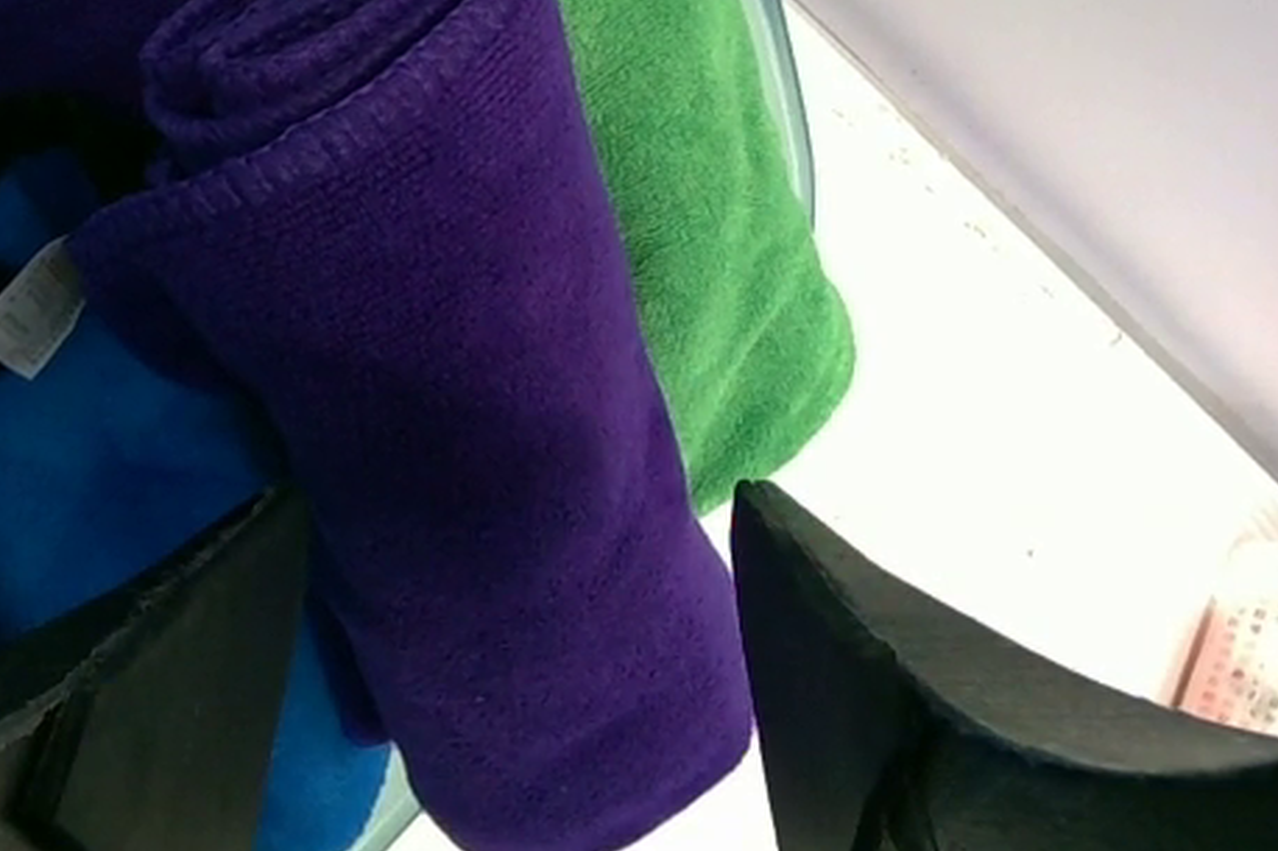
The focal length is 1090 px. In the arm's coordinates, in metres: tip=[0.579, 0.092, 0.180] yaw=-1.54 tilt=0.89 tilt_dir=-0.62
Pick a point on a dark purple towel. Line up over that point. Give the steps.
Dark purple towel: pixel (375, 235)
Spot straight below the gripper: (503, 484)
Error right in the picture: about -0.023 m
Error up in the picture: about 0.037 m
Picture right, in the arm's axes = (cos(yaw), sin(yaw)) = (cos(-1.54), sin(-1.54)) = (0.031, -1.000)
Picture up, in the arm's axes = (-sin(yaw), cos(yaw)) = (1.000, 0.031)
Move = error right * picture right + error up * picture up = -0.023 * (0.031, -1.000) + 0.037 * (1.000, 0.031) = (0.036, 0.024) m
Goal = tip + move = (0.579, 0.092) + (0.036, 0.024) = (0.615, 0.116) m
Distance to move = sqrt(0.036^2 + 0.024^2) = 0.043 m
Lined up to begin with (within 0.02 m)? 0.043 >= 0.02, so no
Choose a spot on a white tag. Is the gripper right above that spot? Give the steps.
White tag: pixel (26, 319)
Spot straight below the gripper: (503, 484)
Error right in the picture: about -0.050 m
Error up in the picture: about 0.022 m
Picture right, in the arm's axes = (cos(yaw), sin(yaw)) = (cos(-1.54), sin(-1.54)) = (0.031, -1.000)
Picture up, in the arm's axes = (-sin(yaw), cos(yaw)) = (1.000, 0.031)
Move = error right * picture right + error up * picture up = -0.050 * (0.031, -1.000) + 0.022 * (1.000, 0.031) = (0.020, 0.051) m
Goal = tip + move = (0.579, 0.092) + (0.020, 0.051) = (0.599, 0.143) m
Distance to move = sqrt(0.020^2 + 0.051^2) = 0.055 m
Lined up (within 0.02 m)? 0.055 >= 0.02, so no
